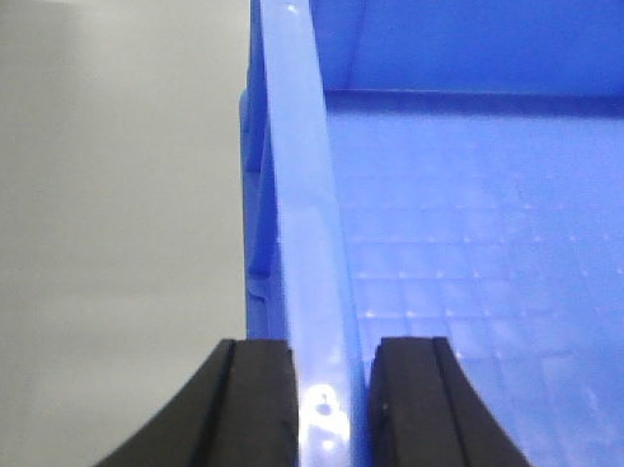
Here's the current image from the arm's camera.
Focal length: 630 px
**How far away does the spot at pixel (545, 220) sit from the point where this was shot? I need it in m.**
about 0.352 m

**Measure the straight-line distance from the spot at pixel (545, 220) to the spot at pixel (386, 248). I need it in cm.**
about 9.0 cm

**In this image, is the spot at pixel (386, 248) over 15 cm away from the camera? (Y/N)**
Y

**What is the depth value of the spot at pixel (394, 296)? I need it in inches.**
about 13.1 in

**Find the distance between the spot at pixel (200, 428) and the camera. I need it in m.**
about 0.086 m

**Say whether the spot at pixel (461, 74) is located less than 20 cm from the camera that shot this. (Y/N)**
N

